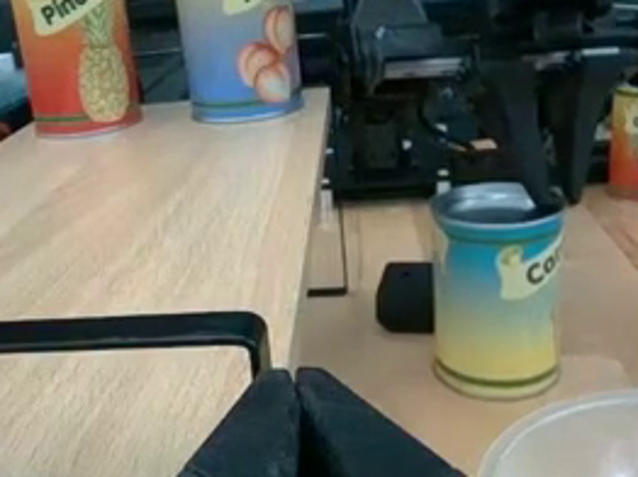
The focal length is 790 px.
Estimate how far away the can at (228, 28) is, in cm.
43.7
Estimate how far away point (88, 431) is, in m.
0.17
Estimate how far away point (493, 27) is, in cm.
41.3
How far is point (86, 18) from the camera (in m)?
0.44
